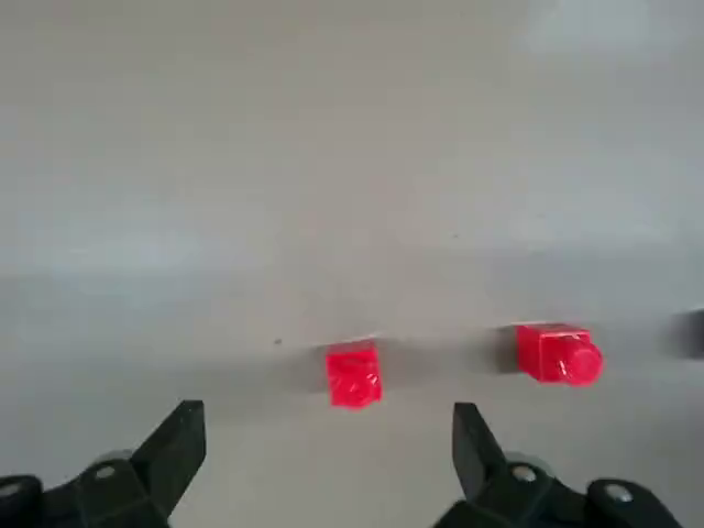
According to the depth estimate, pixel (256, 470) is 29.4 cm from the camera.
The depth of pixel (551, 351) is 25.0 cm.
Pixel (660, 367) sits 29.1 cm from the camera.
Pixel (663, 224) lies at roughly 29.1 cm from the camera.
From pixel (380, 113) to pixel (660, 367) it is 26.1 cm.
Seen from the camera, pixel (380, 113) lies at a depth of 29.1 cm.
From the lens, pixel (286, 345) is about 29.3 cm away.
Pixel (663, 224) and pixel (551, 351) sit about 13.1 cm from each other.
